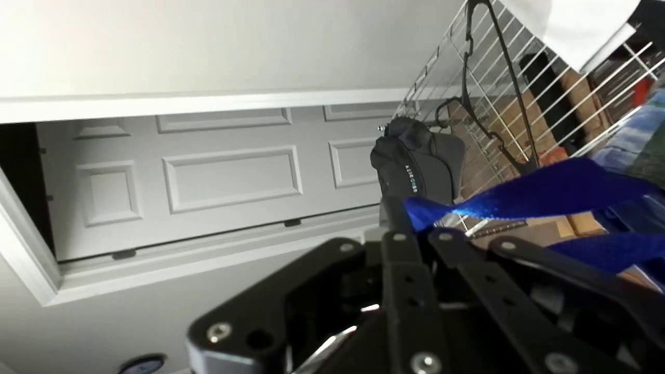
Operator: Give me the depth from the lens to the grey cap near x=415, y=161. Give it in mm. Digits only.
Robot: 915
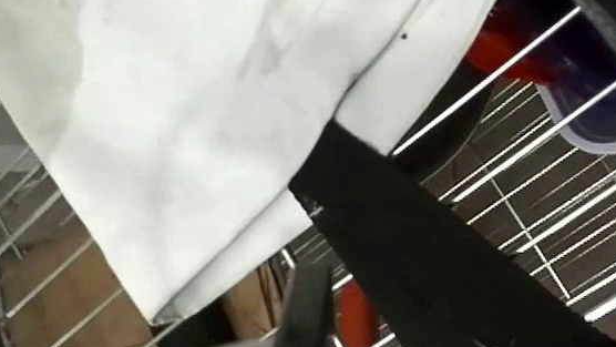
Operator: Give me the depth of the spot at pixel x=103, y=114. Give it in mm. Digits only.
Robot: 389
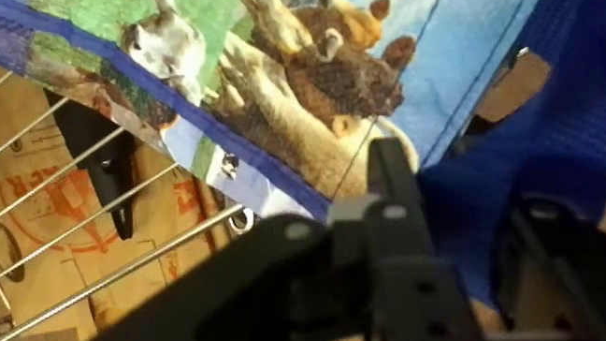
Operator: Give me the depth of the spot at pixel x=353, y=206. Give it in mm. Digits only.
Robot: 133
